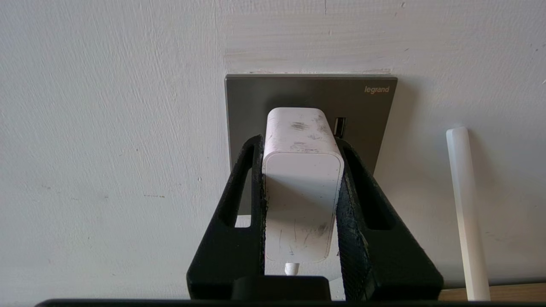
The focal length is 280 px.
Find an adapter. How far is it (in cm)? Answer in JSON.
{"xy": [302, 187], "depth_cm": 10.4}
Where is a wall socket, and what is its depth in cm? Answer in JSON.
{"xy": [367, 111], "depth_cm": 14.6}
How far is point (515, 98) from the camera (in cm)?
15.4
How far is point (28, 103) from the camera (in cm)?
14.2
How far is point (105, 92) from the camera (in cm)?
14.1
